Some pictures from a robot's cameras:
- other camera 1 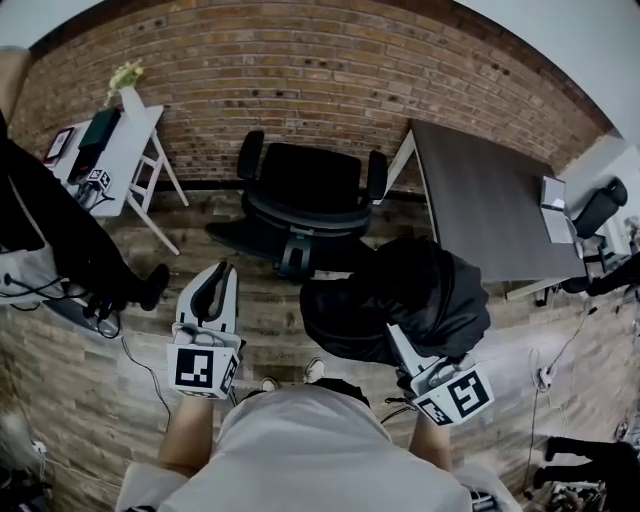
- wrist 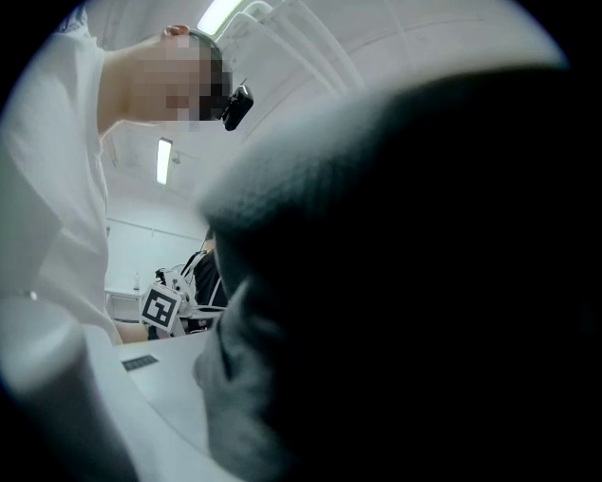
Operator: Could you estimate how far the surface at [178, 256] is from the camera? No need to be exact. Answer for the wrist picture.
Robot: 9 feet
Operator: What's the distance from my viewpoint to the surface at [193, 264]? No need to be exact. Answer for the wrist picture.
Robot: 3 feet
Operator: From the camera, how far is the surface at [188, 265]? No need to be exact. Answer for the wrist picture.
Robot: 3 feet
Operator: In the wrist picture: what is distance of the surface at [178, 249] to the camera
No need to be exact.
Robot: 9 feet
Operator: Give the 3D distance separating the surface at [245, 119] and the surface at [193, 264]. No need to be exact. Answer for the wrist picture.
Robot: 6 feet
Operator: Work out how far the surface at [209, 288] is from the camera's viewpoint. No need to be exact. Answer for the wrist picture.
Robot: 3 feet
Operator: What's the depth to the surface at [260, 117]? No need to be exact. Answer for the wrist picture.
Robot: 5 feet
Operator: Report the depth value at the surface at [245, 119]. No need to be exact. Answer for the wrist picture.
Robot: 5 feet
